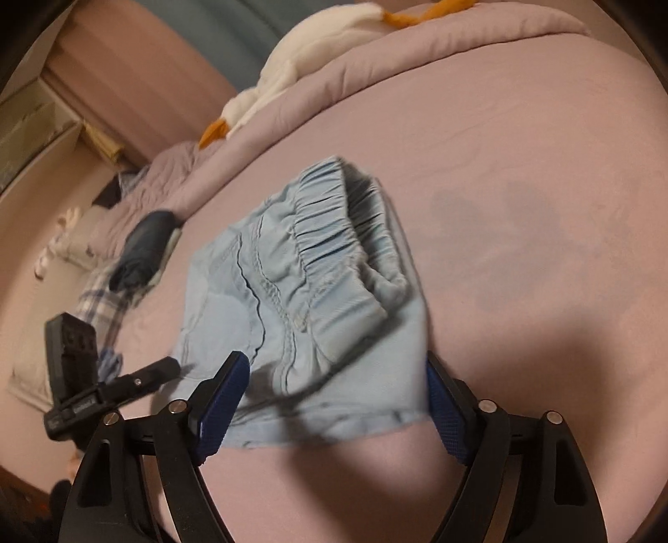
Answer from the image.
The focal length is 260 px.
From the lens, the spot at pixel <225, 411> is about 8.4cm away.
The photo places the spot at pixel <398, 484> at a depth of 8.0cm.
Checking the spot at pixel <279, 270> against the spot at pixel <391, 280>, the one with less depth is the spot at pixel <391, 280>.
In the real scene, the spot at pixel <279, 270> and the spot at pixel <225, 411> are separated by 8.4cm, point to point.
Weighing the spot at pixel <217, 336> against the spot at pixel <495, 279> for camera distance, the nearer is the spot at pixel <495, 279>.
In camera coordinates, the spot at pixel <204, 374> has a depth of 16.7cm.
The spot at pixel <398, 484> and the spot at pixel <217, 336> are 15.9cm apart.
